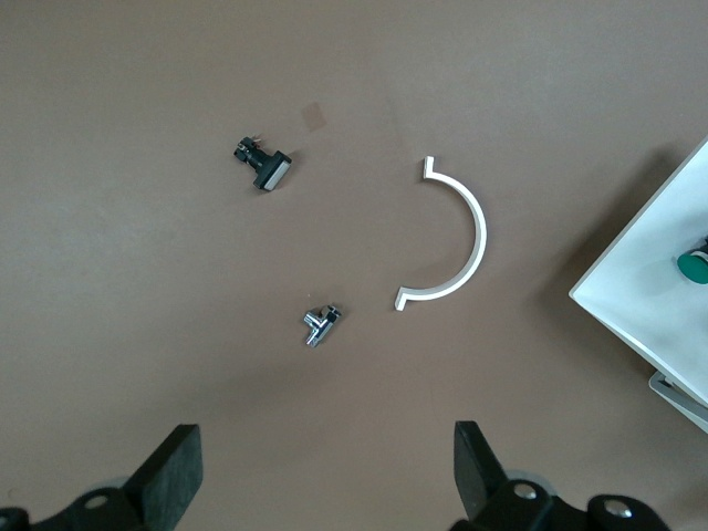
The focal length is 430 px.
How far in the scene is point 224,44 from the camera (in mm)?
510

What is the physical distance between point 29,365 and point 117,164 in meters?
0.307

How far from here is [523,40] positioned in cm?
50.7

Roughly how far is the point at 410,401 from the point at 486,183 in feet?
1.007

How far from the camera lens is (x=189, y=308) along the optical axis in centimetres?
56.8

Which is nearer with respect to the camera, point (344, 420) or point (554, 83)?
point (554, 83)

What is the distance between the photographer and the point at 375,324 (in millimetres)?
570

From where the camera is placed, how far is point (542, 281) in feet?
1.835

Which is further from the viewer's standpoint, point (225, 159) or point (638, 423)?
point (638, 423)

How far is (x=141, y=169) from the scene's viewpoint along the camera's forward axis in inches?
21.11

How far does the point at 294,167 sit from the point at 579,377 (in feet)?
1.551

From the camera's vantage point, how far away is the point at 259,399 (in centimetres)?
59.0

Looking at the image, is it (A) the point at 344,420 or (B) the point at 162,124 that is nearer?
(B) the point at 162,124

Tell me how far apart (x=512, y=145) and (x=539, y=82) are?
0.260 ft

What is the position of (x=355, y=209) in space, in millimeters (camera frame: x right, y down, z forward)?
(-2, -77, 544)

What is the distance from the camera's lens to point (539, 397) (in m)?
0.587

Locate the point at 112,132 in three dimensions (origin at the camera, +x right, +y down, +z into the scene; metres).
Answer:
(-0.304, -0.172, 0.528)
